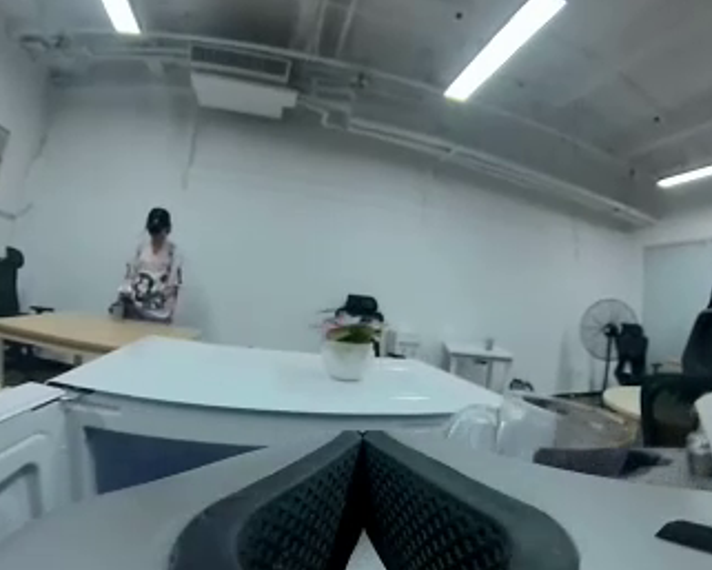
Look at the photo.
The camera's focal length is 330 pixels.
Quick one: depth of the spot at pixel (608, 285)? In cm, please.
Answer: approximately 463.1 centimetres
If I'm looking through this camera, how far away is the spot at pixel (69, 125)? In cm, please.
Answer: approximately 283.2 centimetres
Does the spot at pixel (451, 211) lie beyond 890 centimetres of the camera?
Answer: no
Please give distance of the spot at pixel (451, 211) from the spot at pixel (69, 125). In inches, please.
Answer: approximately 181.5 inches
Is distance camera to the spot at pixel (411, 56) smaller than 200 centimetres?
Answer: no
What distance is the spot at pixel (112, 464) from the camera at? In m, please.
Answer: approximately 0.239 metres
